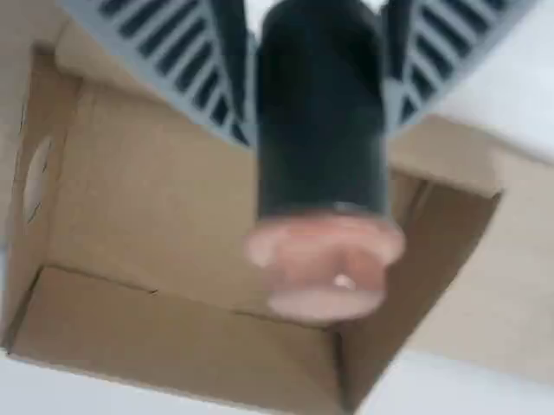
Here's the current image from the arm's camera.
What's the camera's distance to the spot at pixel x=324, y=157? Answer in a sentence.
In camera coordinates, the spot at pixel x=324, y=157 has a depth of 0.095 meters.

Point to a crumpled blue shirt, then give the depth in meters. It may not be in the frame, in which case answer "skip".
skip

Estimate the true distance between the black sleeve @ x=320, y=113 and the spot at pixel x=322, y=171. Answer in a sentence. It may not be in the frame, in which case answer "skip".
The estimated distance from the spot at pixel x=322, y=171 to the black sleeve @ x=320, y=113 is 0.015 meters.

